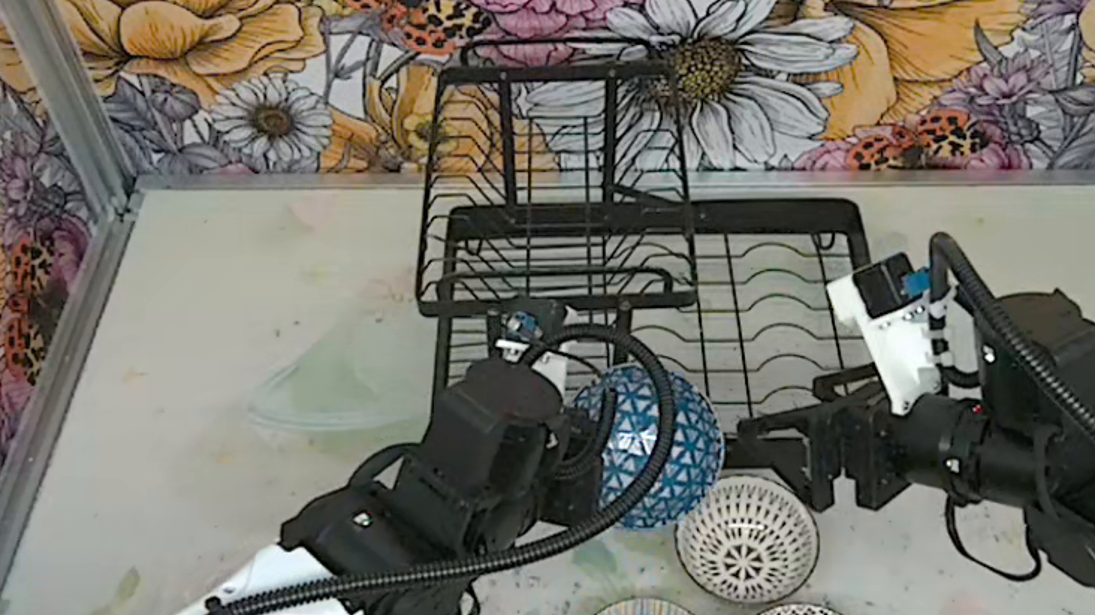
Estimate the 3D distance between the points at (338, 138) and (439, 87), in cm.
30.8
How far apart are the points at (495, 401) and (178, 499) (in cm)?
52.8
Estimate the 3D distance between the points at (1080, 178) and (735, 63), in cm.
43.3
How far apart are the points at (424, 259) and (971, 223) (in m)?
0.634
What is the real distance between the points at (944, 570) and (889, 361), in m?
0.337
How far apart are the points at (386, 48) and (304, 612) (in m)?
0.740
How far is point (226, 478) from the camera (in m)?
1.016
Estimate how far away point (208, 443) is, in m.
1.036
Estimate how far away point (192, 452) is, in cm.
102.2
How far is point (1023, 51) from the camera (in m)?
1.157
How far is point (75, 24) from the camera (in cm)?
111.8
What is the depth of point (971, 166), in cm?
128.2
